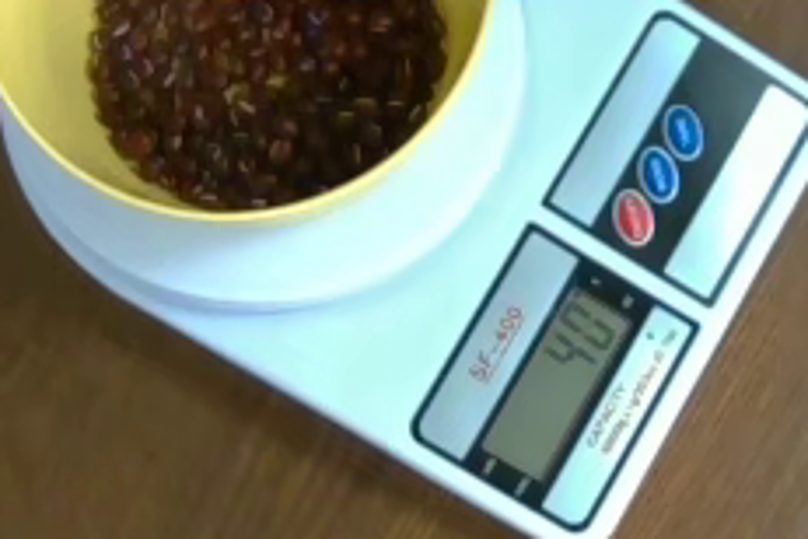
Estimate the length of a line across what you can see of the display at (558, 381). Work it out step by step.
Real size ≈ 5.2 cm
Endpoints: (511, 468), (602, 302)
Apparent size = √((602 − 511)² + (468 − 302)²) = 189 px
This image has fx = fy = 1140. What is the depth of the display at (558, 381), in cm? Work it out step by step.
Depth = focal length × real size / apparent size = 1140 × 5.2 / 189 = 31.4 cm
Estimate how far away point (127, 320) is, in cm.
33.2
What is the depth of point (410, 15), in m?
0.294
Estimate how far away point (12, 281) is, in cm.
33.3
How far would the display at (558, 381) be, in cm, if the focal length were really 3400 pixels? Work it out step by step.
Depth = focal length × real size / apparent size = 3400 × 5.2 / 189 = 93.5 cm
